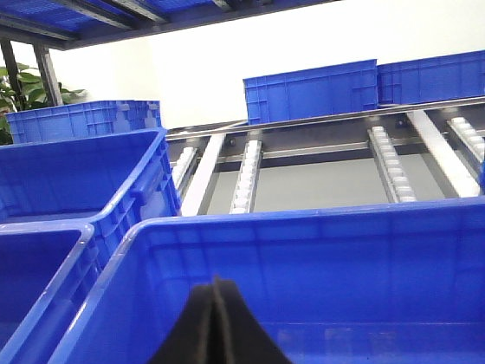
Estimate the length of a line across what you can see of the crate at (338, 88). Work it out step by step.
Real size: about 42.0 cm
Edge pixels: (246, 101), (375, 84)
Apparent size = sqrt((375 - 246)^2 + (101 - 84)^2) = 130 px
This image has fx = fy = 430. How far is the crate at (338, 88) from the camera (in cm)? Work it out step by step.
Distance = focal length * real size / apparent size = 430 * 42.0 / 130 = 138.9 cm
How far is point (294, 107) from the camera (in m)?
1.453
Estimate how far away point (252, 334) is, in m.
0.086
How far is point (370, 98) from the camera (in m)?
1.397
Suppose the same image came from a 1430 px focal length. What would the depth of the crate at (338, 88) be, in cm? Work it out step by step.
Distance = focal length * real size / apparent size = 1430 * 42.0 / 130 = 462.0 cm
